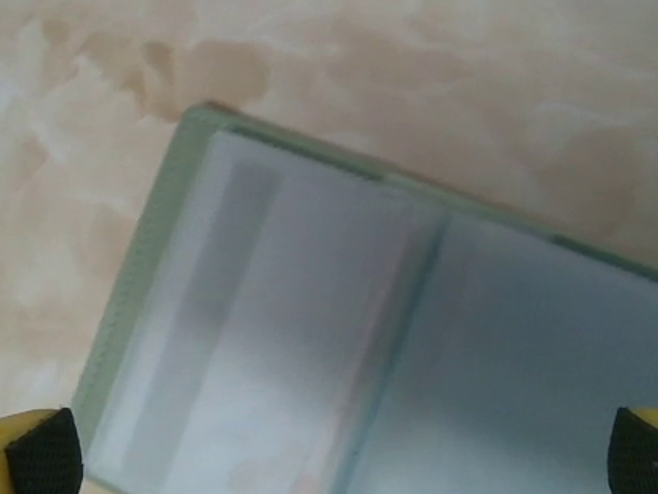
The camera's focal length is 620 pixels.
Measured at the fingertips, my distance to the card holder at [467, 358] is 2 inches.
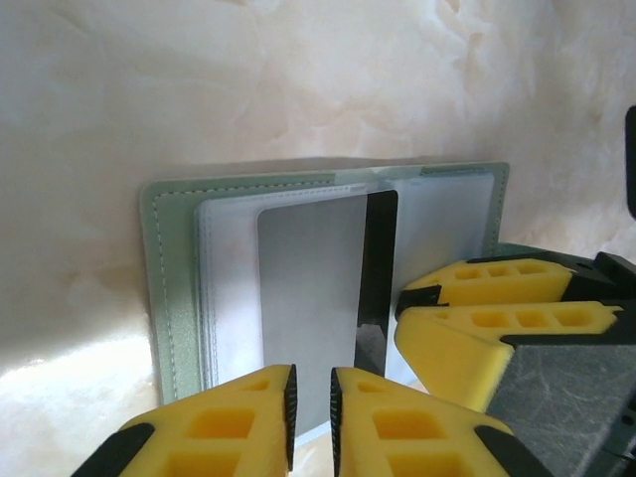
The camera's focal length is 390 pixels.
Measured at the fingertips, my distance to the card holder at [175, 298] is 2 inches.
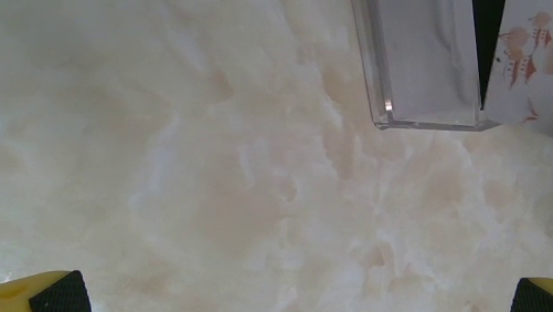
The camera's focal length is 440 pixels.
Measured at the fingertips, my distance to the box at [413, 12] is 5 inches.
